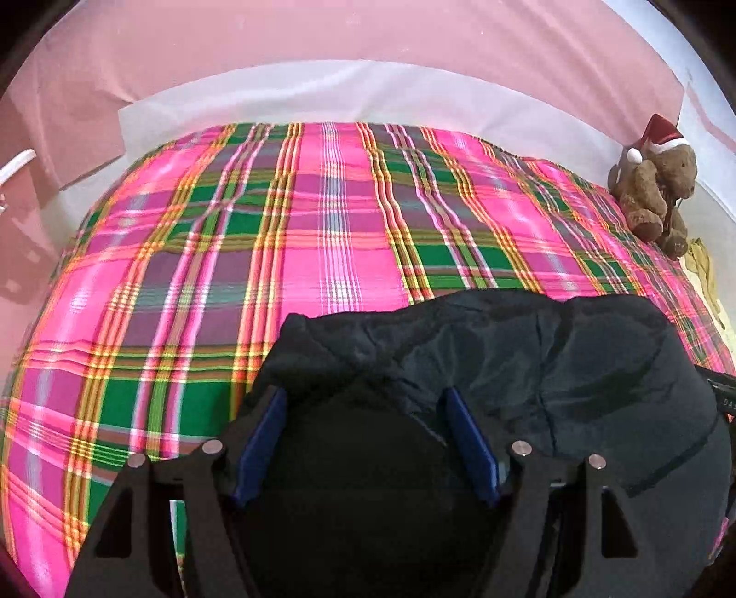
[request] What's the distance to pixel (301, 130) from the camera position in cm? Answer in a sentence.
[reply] The distance between the lens and pixel (301, 130) is 43.9cm.
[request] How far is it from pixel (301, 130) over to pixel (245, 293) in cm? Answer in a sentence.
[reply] Going straight from pixel (301, 130) to pixel (245, 293) covers 39.9cm.
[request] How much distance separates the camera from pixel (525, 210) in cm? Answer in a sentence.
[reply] From where the picture was taken, pixel (525, 210) is about 36.9cm away.
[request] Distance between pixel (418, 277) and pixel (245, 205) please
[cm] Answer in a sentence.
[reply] The actual distance between pixel (418, 277) and pixel (245, 205) is close to 20.7cm.
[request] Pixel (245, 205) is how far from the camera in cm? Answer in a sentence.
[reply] Pixel (245, 205) appears at a camera distance of 28.3cm.
